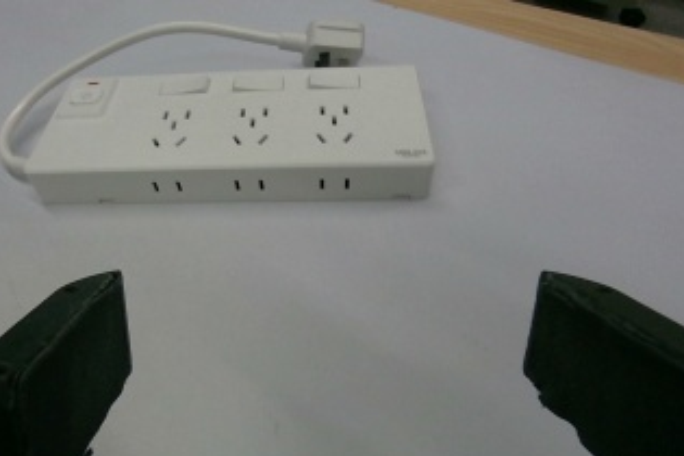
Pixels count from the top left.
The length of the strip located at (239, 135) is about 0.211m.
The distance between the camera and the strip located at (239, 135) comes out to 0.250m.
